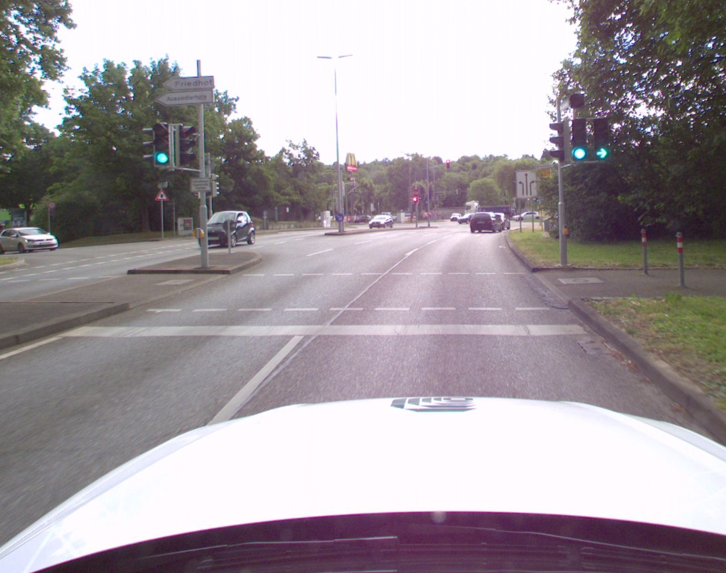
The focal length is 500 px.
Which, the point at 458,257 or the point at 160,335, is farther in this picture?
the point at 458,257

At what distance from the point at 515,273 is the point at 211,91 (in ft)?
27.7

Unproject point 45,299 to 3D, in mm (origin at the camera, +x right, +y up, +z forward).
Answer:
(-5340, -128, 9533)

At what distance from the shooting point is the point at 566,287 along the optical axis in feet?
29.1

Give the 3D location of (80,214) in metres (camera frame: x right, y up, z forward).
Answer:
(-25.11, 6.74, 48.72)

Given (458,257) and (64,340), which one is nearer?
(64,340)

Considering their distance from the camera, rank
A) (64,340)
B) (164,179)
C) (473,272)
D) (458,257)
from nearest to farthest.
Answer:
(64,340), (473,272), (458,257), (164,179)

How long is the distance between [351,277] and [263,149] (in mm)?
42613

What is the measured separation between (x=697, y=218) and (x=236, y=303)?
1767 cm

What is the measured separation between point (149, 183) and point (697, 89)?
40.5 m

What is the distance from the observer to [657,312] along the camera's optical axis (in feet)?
19.5

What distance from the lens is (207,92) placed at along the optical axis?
12.2m

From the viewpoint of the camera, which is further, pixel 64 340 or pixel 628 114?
pixel 628 114

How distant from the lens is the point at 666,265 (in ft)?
36.6

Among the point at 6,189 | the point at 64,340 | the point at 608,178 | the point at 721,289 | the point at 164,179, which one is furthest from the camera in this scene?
the point at 6,189

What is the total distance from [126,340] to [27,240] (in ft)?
92.3

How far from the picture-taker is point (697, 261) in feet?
37.2

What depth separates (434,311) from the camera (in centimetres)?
744

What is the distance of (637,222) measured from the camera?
19.2 metres

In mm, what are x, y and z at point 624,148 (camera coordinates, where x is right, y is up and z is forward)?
(9528, 4883, 16723)

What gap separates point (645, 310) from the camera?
6.20 meters

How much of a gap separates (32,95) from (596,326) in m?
32.9

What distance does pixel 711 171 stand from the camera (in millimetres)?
15778
